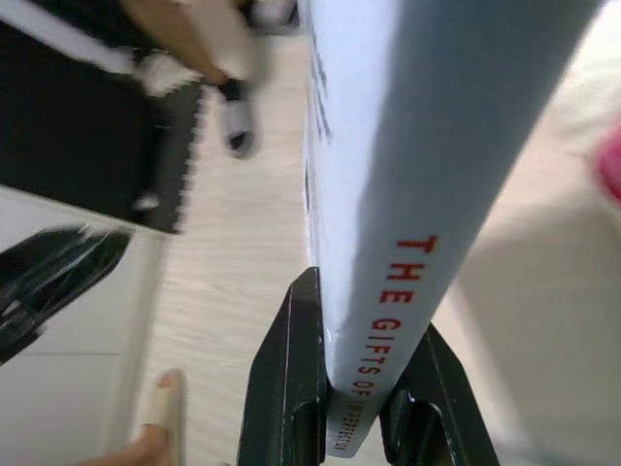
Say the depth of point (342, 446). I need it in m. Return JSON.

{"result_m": 0.092}

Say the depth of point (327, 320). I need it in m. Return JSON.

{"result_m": 0.063}

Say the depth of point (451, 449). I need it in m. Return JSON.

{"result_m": 0.058}

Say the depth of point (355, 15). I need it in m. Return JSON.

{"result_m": 0.046}

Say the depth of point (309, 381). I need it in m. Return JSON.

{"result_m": 0.064}

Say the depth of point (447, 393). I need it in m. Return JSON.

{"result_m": 0.066}

